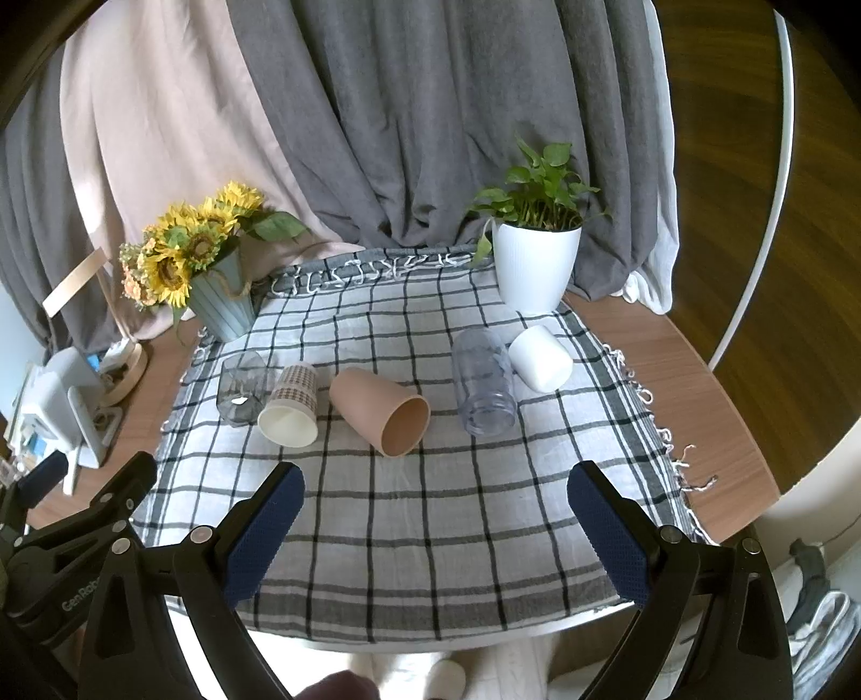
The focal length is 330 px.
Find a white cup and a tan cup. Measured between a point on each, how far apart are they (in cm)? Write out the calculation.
White cup: pixel (542, 361), depth ≈ 37.8 cm
Tan cup: pixel (383, 412), depth ≈ 32.2 cm
Offset across the image ≈ 18.5 cm
Depth offset = 37.8 - 32.2 = 5.6 cm
Total distance = √(offset across the image² + depth offset²) = √(18.5² + 5.6²) = 19.3 cm
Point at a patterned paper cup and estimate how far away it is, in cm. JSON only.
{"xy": [288, 417], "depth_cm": 35.2}
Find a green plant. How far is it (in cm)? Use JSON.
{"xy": [548, 195], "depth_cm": 37.8}
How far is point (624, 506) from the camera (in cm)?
7.5
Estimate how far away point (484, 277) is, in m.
0.61
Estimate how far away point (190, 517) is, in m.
0.30
